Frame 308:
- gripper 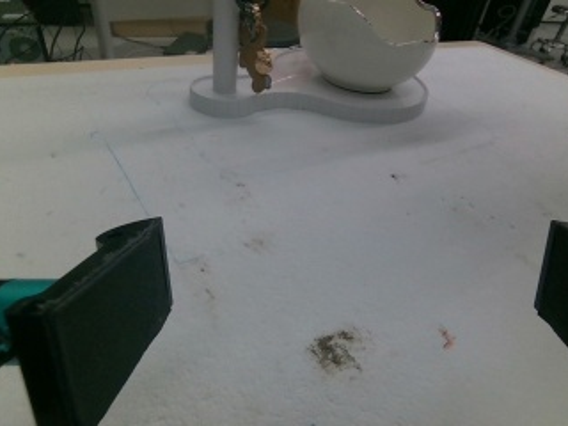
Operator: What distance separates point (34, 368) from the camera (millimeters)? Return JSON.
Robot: {"result_mm": 56}
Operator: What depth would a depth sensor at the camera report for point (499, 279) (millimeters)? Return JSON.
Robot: {"result_mm": 211}
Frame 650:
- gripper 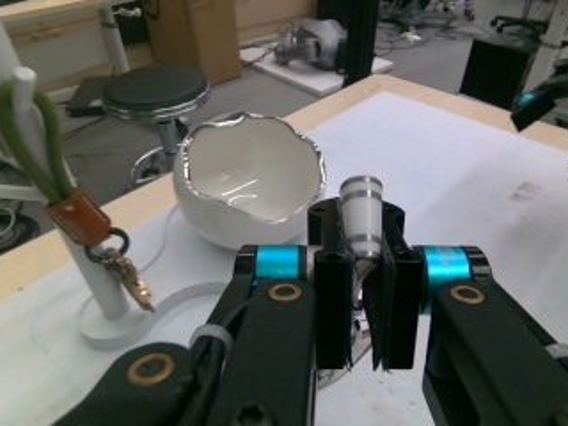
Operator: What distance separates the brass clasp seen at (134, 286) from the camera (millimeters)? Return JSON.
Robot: {"result_mm": 287}
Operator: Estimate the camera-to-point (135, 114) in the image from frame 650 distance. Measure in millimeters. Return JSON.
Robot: {"result_mm": 1112}
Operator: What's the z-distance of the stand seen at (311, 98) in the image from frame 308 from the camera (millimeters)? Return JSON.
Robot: {"result_mm": 348}
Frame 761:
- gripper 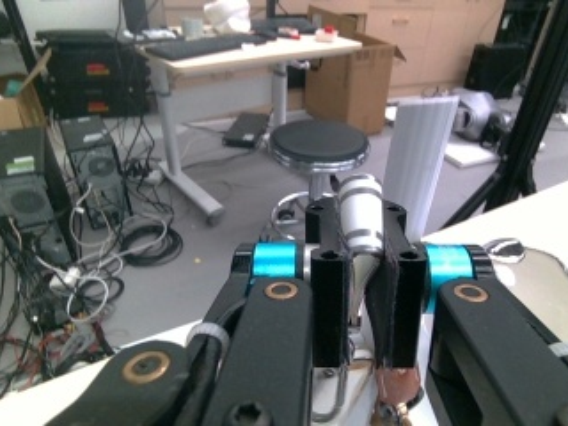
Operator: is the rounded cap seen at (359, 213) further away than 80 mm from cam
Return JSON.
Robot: {"result": true}
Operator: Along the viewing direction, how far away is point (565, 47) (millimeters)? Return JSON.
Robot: {"result_mm": 1078}
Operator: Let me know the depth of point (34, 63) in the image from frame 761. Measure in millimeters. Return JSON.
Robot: {"result_mm": 2205}
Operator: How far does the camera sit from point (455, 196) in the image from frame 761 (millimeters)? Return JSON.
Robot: {"result_mm": 1803}
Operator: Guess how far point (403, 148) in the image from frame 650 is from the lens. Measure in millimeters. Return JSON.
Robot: {"result_mm": 526}
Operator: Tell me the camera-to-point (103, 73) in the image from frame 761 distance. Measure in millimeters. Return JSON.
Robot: {"result_mm": 2290}
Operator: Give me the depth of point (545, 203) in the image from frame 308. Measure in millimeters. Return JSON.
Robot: {"result_mm": 280}
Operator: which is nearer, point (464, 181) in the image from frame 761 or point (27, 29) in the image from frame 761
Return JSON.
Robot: {"result": "point (464, 181) in the image from frame 761"}
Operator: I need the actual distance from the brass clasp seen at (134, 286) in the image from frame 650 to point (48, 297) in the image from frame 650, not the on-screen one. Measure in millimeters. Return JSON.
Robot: {"result_mm": 115}
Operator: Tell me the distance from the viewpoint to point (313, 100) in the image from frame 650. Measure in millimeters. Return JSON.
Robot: {"result_mm": 2164}
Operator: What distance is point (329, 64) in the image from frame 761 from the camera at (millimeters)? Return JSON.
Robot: {"result_mm": 2262}
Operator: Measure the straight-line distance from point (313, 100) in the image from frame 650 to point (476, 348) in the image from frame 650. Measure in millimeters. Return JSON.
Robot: {"result_mm": 2213}
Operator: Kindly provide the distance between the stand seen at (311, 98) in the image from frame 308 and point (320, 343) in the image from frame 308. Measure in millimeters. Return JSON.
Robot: {"result_mm": 241}
